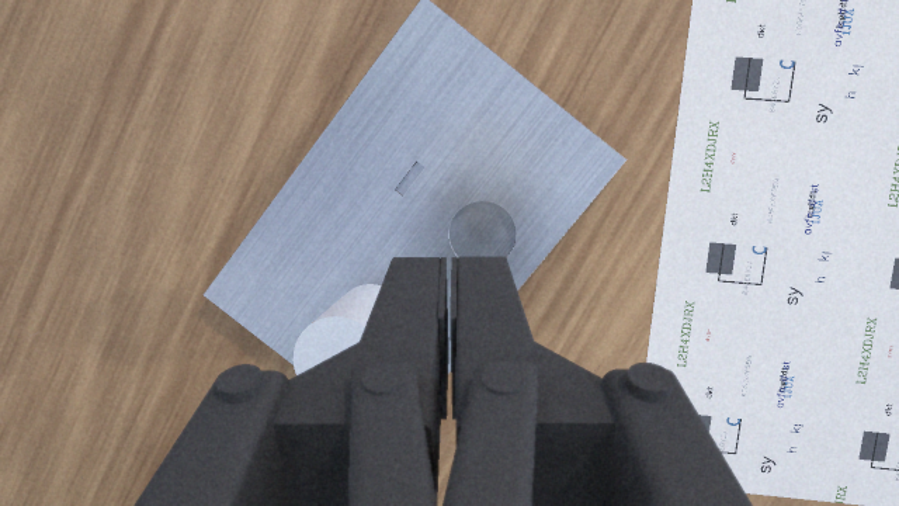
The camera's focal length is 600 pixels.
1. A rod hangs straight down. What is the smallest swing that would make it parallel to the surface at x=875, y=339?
90 degrees
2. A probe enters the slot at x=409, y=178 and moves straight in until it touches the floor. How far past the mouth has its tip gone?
4 mm
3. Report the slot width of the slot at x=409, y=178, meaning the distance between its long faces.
4 mm
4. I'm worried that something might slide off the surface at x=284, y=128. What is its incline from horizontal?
0 degrees
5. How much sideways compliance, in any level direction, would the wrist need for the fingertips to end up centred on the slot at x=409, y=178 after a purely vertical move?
32 mm
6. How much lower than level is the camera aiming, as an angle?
82 degrees
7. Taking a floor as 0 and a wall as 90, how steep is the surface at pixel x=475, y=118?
0 degrees
